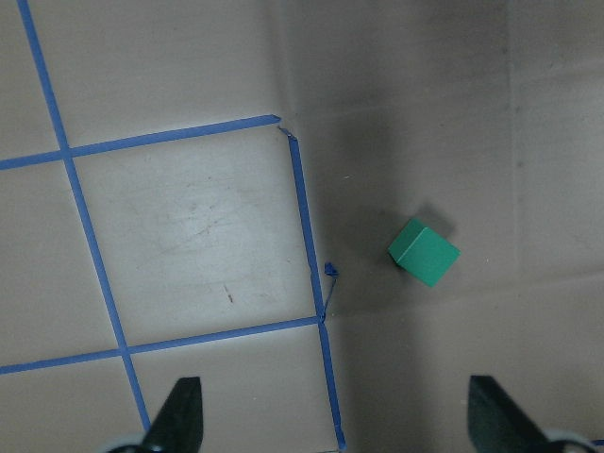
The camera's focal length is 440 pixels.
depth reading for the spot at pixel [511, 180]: 19.3 inches
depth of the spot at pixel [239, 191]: 18.9 inches
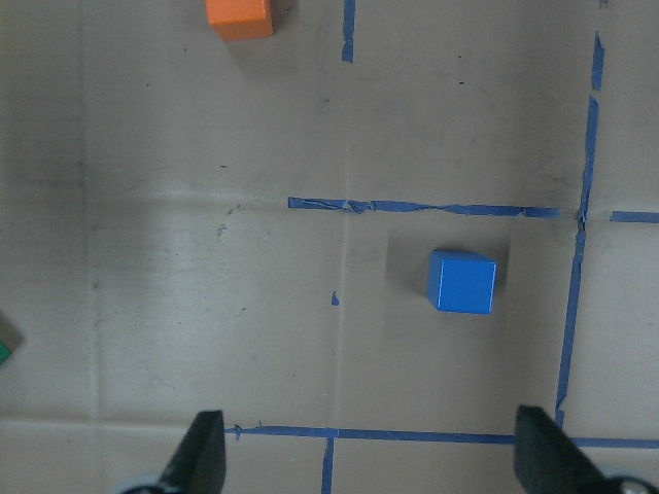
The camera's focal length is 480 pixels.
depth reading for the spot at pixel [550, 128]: 18.1 inches
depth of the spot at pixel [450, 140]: 18.2 inches
